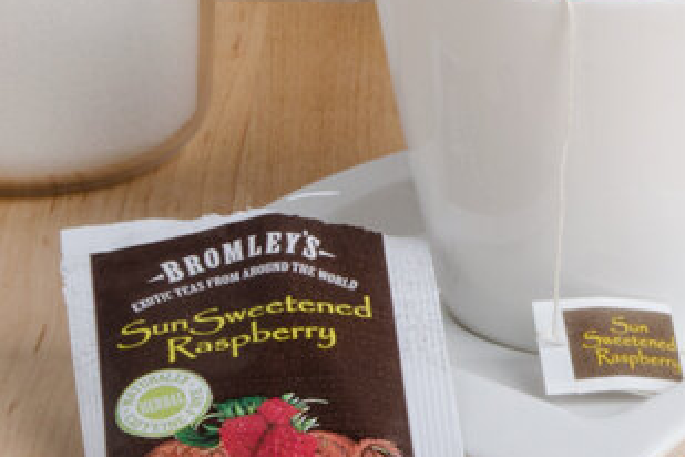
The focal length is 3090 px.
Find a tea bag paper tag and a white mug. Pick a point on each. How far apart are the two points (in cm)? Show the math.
Tea bag paper tag: at (606, 344), depth ≈ 53.7 cm
White mug: at (635, 89), depth ≈ 52.8 cm
Difference in the image plane ≈ 4.5 cm
Depth difference = 53.7 − 52.8 = 0.9 cm
Total distance = √(difference in the image plane² + depth difference²) = √(4.5² + 0.9²) = 4.6 cm
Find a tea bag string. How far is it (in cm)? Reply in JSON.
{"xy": [564, 149], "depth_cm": 53.5}
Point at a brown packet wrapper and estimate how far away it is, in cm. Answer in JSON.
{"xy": [256, 376], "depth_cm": 53.2}
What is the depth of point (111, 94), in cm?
63.7
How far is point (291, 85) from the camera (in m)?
0.692
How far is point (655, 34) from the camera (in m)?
0.523
